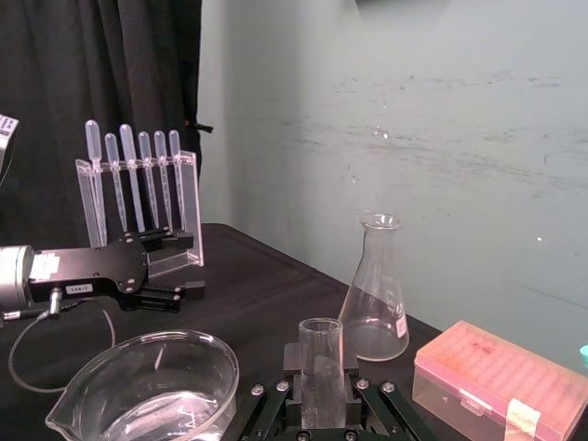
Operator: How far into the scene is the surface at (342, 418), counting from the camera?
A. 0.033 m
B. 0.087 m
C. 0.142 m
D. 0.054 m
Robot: C
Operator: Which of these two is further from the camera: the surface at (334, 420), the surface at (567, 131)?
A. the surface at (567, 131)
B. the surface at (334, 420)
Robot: A
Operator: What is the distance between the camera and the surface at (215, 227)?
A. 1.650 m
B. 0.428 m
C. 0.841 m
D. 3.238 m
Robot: C
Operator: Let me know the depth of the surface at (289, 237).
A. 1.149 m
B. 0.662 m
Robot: A
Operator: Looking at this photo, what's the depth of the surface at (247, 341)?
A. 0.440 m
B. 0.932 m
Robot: A
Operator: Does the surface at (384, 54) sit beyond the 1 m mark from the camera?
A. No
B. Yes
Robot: A
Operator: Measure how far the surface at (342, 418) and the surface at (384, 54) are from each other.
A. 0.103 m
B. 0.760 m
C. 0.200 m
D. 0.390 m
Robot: B
